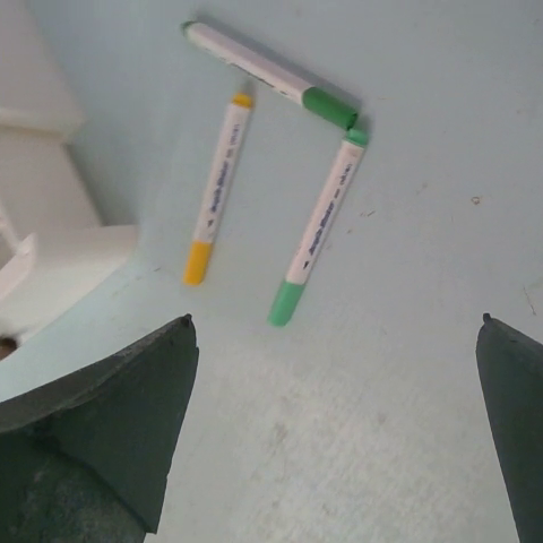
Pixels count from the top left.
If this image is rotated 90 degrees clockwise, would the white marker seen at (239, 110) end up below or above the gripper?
Above.
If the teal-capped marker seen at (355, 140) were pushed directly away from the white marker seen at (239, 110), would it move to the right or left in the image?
Right.
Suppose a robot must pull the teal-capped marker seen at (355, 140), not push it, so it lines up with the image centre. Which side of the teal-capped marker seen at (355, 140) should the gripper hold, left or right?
Left.
